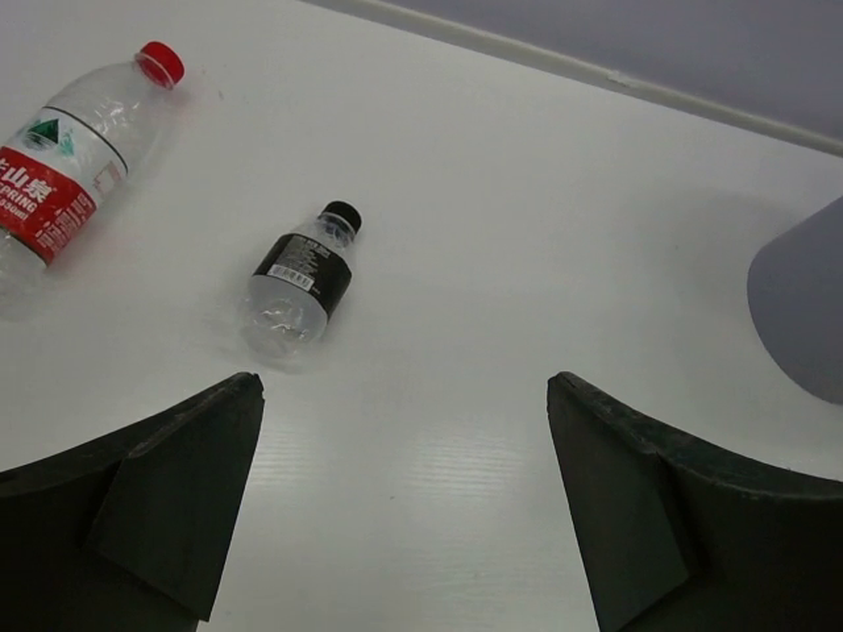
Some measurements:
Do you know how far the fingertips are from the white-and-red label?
31.0 centimetres
